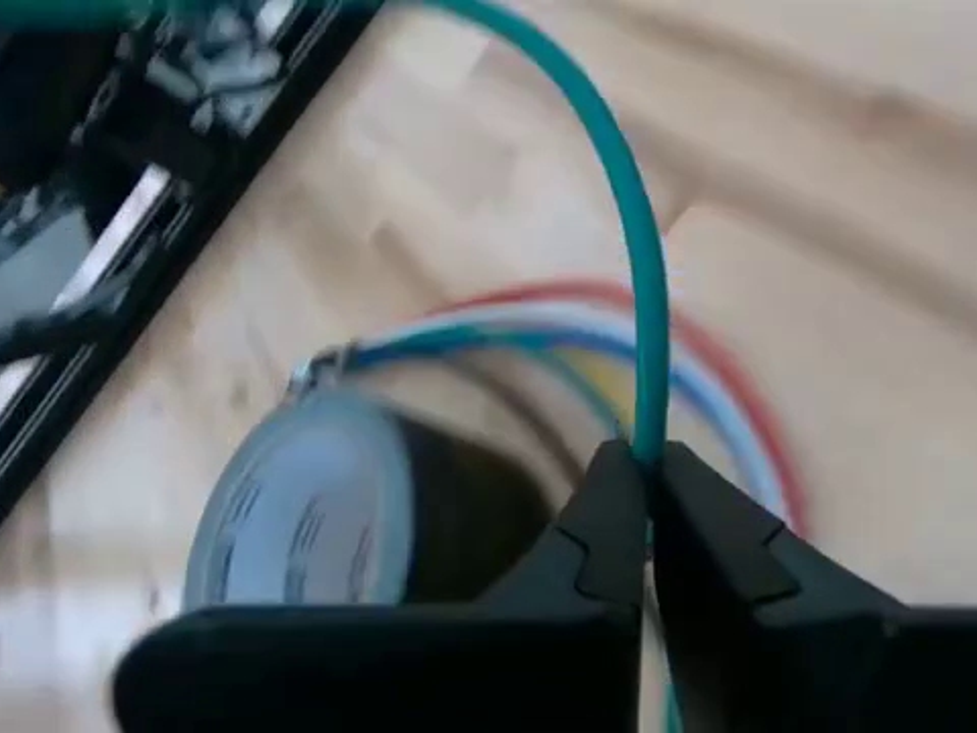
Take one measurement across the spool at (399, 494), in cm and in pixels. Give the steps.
True size ≈ 11.2 cm
Opposite edges: (209, 500), (539, 490)
Size in the image = √((539 - 209)² + (500 - 490)²) = 330 px
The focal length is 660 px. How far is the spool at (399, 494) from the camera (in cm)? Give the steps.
Distance = focal length · true size / size in the image = 660 · 11.2 / 330 = 22.4 cm
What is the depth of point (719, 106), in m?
0.258
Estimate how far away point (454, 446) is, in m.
0.210
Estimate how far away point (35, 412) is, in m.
0.485
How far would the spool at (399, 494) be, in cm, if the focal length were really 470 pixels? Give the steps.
Distance = focal length · true size / size in the image = 470 · 11.2 / 330 = 16.0 cm
